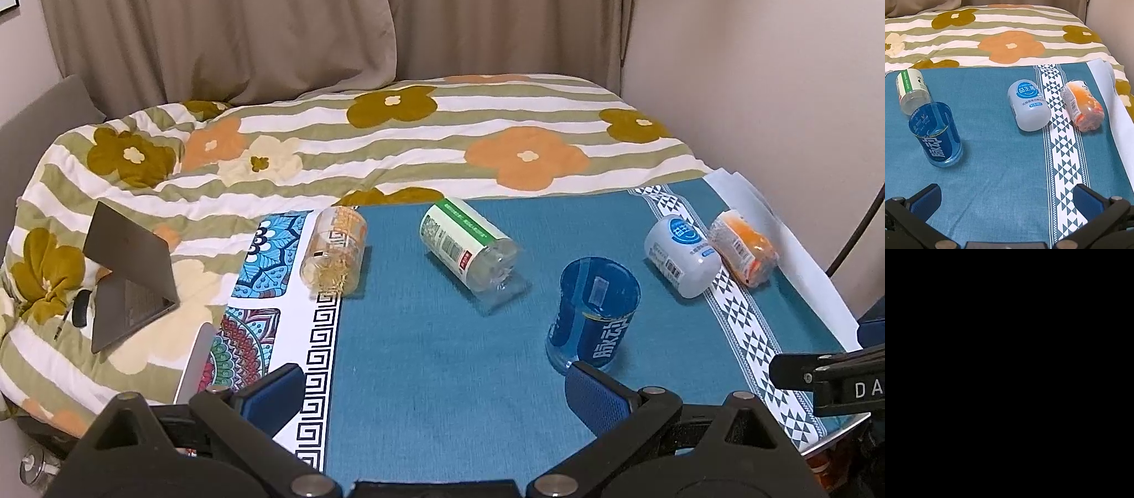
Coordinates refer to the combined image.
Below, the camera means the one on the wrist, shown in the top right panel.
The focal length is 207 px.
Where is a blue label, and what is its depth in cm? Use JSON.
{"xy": [1027, 90], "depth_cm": 33.8}
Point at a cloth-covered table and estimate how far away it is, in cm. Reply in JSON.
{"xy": [1121, 122], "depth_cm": 31.2}
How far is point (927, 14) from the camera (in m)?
1.078
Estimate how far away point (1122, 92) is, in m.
0.573
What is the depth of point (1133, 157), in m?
0.273
